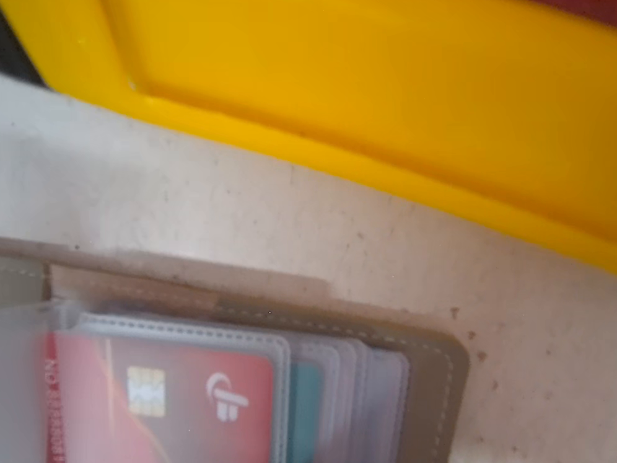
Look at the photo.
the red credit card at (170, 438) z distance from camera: 0.089 m
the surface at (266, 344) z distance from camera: 0.087 m
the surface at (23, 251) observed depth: 0.105 m
